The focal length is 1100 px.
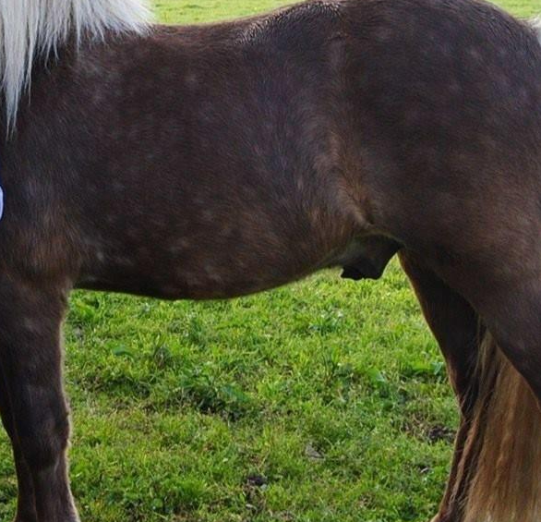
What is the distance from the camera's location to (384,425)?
4892mm

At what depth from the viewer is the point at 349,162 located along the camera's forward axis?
342cm

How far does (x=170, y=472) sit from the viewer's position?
4.42 m

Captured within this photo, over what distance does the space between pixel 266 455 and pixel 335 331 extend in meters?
1.51

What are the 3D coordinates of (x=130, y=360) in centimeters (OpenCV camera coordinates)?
(-70, 50, 550)

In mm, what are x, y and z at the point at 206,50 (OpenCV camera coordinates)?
(-204, -669, 3489)

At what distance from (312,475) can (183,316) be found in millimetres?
1898

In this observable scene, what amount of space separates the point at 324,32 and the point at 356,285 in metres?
3.52

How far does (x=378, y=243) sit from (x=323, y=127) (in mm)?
463

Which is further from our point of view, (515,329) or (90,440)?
(90,440)

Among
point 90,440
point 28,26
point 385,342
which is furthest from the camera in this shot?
point 385,342

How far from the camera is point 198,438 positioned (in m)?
4.73

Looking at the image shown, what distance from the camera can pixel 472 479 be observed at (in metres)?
3.89

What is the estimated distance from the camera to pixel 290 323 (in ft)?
19.9

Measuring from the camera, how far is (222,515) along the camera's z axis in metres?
4.14

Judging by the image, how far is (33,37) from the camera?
335 cm

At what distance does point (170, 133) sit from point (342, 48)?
0.59m

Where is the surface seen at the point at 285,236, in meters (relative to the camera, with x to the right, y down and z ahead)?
(0.05, -0.08, 3.46)

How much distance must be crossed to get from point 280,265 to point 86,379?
2161 millimetres

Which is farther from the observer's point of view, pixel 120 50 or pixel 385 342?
pixel 385 342

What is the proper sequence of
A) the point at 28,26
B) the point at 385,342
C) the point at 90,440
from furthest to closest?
the point at 385,342 → the point at 90,440 → the point at 28,26

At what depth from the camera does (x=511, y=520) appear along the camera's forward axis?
12.4ft
